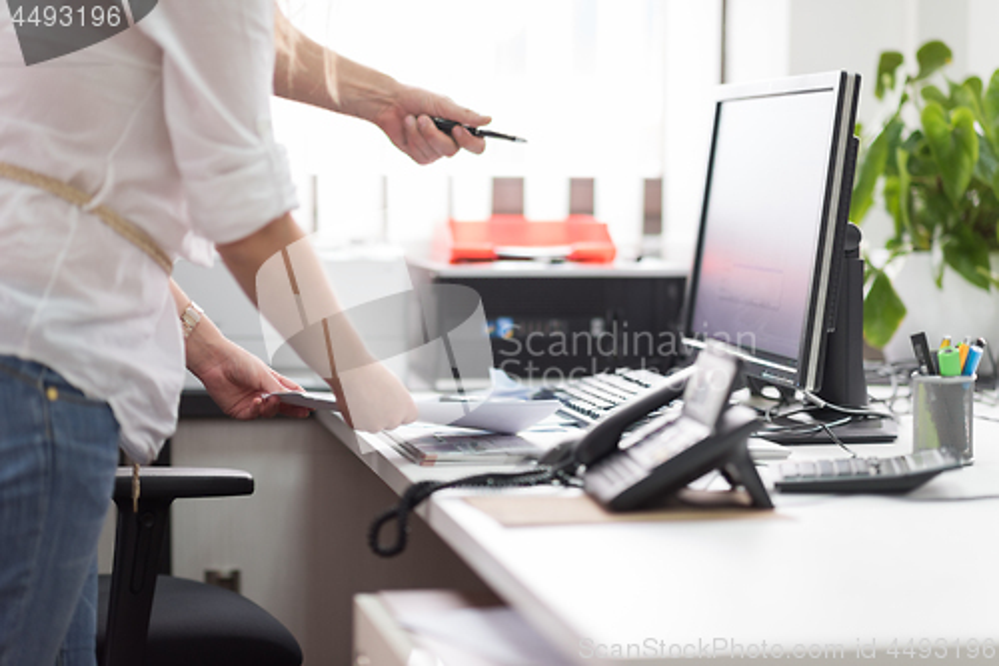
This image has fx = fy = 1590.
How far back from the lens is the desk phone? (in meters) 1.41
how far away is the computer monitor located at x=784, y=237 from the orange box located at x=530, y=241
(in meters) 1.35
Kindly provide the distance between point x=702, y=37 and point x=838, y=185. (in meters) 1.65
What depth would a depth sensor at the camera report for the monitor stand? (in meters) 1.83
